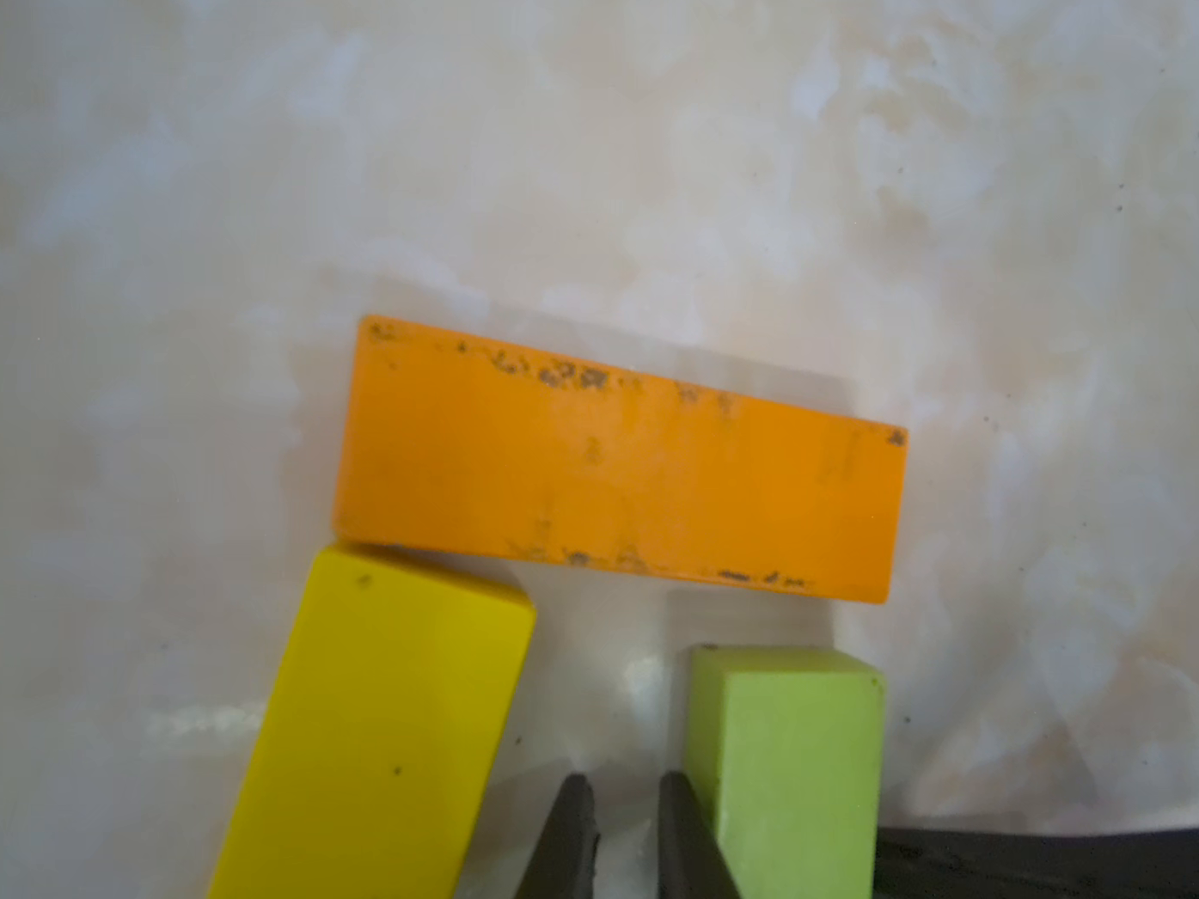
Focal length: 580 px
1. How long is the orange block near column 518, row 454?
About 8.5 centimeters
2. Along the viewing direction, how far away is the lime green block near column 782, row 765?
About 8.7 centimeters
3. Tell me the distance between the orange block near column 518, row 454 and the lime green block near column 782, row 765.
About 5.9 centimeters
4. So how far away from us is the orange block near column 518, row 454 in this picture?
About 8.0 centimeters
